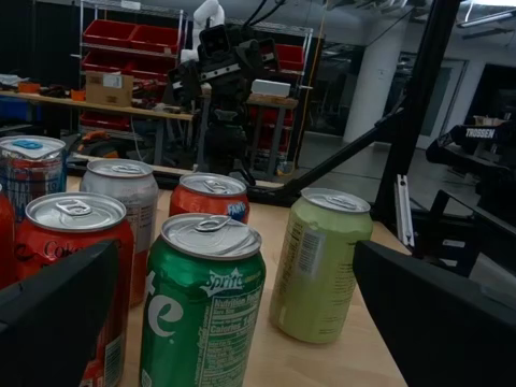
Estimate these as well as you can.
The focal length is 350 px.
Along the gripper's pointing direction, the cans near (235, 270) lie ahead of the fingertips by 5.6cm.
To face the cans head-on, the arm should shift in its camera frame down.
